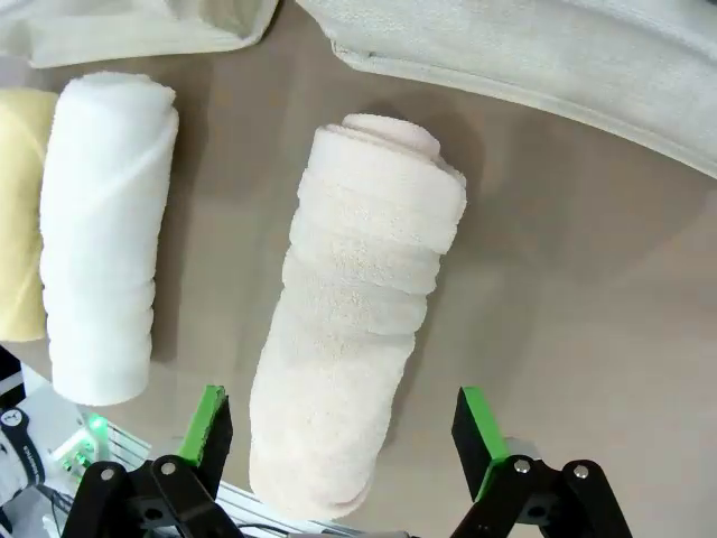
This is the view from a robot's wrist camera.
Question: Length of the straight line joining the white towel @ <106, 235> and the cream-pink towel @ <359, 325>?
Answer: 15.1 centimeters

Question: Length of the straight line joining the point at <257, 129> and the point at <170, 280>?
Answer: 12.2 centimeters

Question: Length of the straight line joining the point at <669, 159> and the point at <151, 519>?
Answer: 27.0 centimeters

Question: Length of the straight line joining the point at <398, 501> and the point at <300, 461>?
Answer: 12.5 centimeters

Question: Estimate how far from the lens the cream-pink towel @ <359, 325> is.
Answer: 16.5 centimeters

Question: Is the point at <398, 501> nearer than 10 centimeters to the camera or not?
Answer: no

